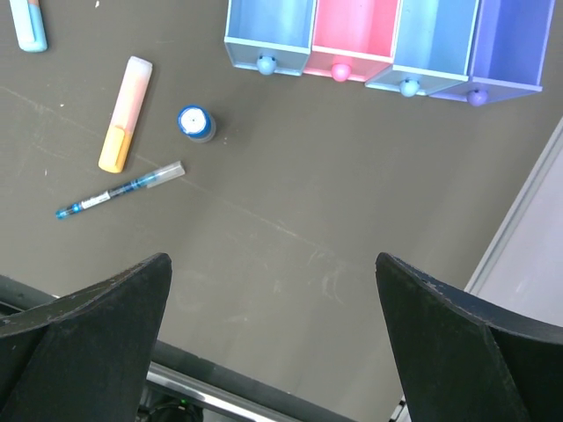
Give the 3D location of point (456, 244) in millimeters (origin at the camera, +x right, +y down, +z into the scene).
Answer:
(213, 38, 418)

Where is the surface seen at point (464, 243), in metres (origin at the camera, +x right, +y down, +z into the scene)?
(0.225, 0.036, 0.419)

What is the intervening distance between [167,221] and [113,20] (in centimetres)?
21.0

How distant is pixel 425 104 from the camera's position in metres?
0.389

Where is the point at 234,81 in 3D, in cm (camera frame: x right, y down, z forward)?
(-4.9, -14.0, 36.2)

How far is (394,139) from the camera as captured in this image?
1.281 ft

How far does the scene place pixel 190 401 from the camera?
0.405 m

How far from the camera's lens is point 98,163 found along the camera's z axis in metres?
0.359

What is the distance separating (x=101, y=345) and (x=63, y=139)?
33.5 cm

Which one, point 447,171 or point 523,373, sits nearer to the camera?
point 523,373

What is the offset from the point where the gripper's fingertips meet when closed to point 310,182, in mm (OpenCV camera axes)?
(36, -55, 238)

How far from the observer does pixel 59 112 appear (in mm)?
348

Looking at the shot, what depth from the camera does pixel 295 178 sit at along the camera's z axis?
0.384 meters

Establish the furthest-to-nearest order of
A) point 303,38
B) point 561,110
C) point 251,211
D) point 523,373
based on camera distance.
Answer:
point 561,110 > point 251,211 > point 303,38 > point 523,373

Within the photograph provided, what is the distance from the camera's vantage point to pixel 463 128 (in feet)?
1.306

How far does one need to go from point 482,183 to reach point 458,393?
1.286 ft

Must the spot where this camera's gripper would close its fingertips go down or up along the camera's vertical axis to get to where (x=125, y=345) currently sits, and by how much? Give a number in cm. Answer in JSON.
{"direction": "down", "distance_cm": 2.0}

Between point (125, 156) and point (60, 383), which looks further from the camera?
point (125, 156)

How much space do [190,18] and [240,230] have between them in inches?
8.92

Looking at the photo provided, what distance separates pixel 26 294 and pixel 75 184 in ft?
0.463

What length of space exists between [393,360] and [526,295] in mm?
179

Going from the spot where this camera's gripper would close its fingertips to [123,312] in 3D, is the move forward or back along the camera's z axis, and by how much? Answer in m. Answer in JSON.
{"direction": "back", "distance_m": 0.046}

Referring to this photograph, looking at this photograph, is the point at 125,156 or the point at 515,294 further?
the point at 515,294

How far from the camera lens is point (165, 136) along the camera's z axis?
0.363 meters

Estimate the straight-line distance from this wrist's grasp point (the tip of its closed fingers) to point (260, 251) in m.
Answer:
0.245

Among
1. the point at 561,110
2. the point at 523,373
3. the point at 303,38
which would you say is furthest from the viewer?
the point at 561,110

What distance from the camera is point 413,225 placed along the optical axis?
0.408 meters
